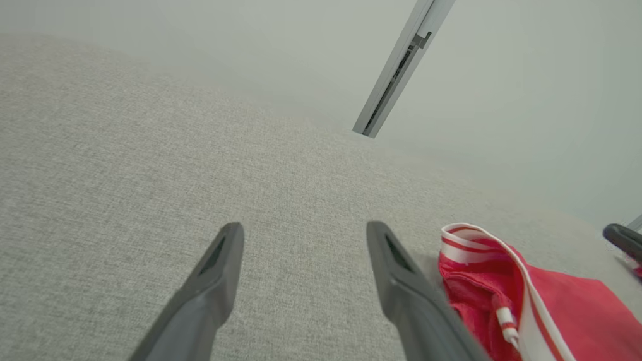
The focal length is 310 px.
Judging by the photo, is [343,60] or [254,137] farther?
[343,60]

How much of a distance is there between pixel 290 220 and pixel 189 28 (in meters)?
0.63

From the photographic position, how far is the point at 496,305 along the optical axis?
193 mm

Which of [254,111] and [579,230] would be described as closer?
[254,111]

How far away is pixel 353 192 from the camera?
11.40 inches

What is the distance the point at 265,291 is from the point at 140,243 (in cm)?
7.4

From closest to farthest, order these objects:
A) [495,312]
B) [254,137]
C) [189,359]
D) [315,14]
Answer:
[189,359]
[495,312]
[254,137]
[315,14]

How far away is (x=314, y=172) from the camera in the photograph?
0.29 meters

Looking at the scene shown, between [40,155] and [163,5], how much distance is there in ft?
1.95

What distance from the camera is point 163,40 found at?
2.247 ft

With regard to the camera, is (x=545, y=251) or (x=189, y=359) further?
(x=545, y=251)

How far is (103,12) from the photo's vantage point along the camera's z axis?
64.8 centimetres

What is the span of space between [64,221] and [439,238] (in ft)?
0.91

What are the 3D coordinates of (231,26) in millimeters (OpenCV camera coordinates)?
(-191, -325, 677)

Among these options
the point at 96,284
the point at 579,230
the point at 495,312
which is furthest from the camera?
the point at 579,230

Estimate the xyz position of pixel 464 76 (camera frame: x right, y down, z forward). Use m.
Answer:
(0.340, -0.245, 0.763)

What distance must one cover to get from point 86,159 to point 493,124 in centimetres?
88.8

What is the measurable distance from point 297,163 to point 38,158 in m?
0.19

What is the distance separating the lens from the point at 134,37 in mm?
678

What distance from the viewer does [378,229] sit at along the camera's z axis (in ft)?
0.33

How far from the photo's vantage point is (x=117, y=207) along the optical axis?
7.00 inches

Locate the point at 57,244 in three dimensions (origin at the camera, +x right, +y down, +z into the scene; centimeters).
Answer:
(-13.3, 3.2, 14.7)

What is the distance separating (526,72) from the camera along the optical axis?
760 mm
